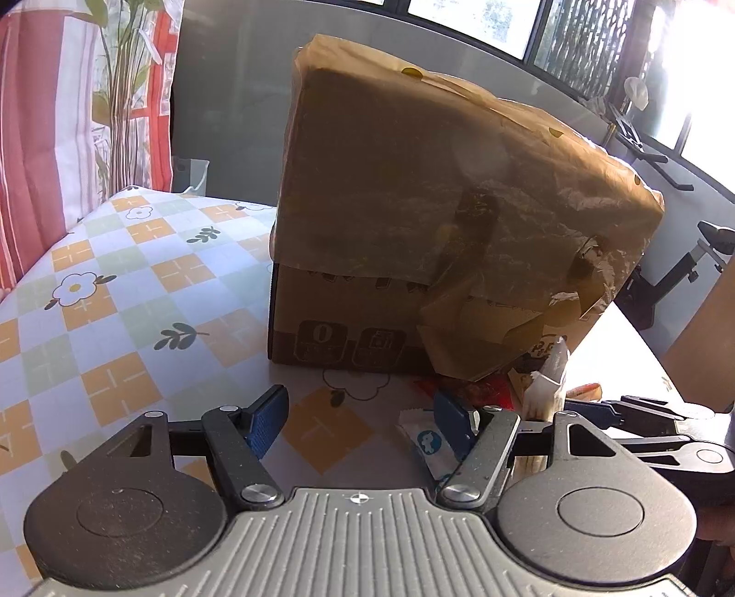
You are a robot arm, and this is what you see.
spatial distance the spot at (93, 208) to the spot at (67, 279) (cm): 24.1
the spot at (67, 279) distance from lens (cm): 26.8
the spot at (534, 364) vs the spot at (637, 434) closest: spot at (637, 434)
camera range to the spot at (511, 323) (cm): 24.0
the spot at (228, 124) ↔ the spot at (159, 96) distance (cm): 75.1
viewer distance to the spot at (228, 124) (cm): 118.7
